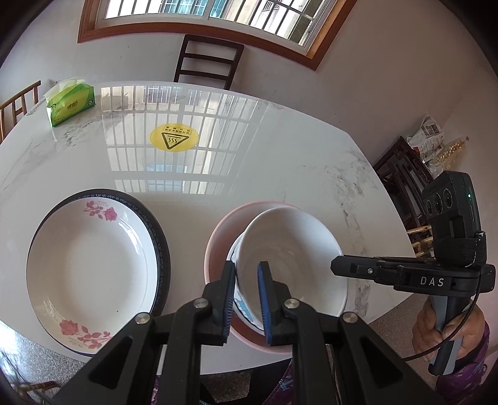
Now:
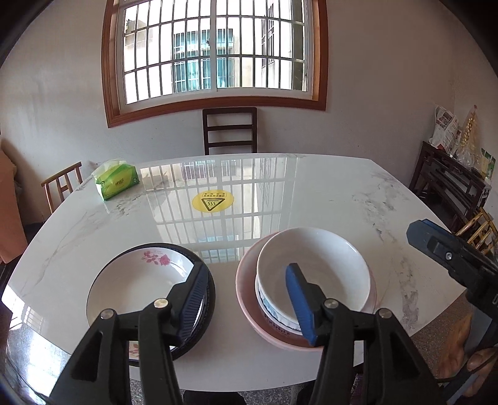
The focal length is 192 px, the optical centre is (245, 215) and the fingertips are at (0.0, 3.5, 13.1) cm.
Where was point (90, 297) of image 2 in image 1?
[31, 254]
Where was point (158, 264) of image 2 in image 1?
[102, 219]
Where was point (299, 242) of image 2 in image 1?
[282, 224]
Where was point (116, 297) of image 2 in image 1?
[59, 255]
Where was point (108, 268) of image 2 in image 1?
[49, 220]
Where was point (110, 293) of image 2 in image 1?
[52, 251]
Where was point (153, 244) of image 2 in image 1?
[98, 190]
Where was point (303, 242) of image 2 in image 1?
[286, 225]
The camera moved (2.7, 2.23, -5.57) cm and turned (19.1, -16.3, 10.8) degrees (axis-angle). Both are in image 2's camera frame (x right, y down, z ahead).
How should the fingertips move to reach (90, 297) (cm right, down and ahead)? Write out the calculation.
Match in image 1: (31, 254)
Lens distortion: too large to triangulate
Estimated depth ≈ 18.4 cm
Right of the camera ≈ -21.8 cm
Down from the camera ≈ 11.5 cm
From the fingertips = (right, down, depth) - fingertips = (-21.8, 11.5, 18.4) - (0.0, 3.5, 13.1) = (-21.8, 8.0, 5.3) cm
Would the fingertips close on that exact spot? no
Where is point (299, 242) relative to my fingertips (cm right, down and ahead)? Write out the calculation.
Match in image 1: (282, 224)
Lens distortion: small
Corrected for the turn = (282, 224) rotated by (-19.1, 16.3, -10.8) degrees = (357, 282)
Parallax in x = 357 - 299 = 58 px
Pixels from centre = 357 - 245 = 112 px
Depth = (focal length × move right - pixels from centre × move ahead) / parallax = (192 × 2.7 - 112 × (-5.57)) / 58 = (518.4 - (-623.84)) / 58 = 1142.24 / 58 = 19.7 cm
Right of the camera ≈ 5.8 cm
Down from the camera ≈ 2.9 cm
From the fingertips = (right, down, depth) - fingertips = (5.8, 2.9, 19.7) - (0.0, 3.5, 13.1) = (5.8, -0.6, 6.6) cm
Would the fingertips close on that exact spot? no
